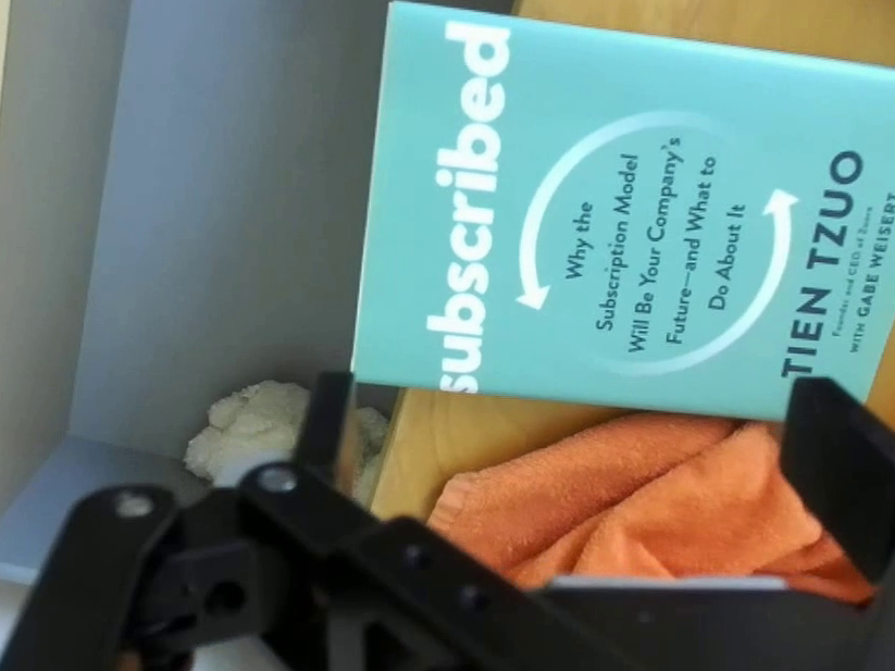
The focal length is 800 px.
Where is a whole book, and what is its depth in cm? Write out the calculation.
Location: (654, 220)
Endpoints: (631, 407), (681, 41)
Size in the image = sqrt((681 - 631)^2 + (407 - 41)^2) = 369 px
True size ≈ 15.6 cm
Distance = focal length * true size / size in the image = 800 * 15.6 / 369 = 33.8 cm
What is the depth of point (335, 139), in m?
0.57
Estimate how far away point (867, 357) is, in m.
0.36
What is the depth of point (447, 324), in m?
0.34
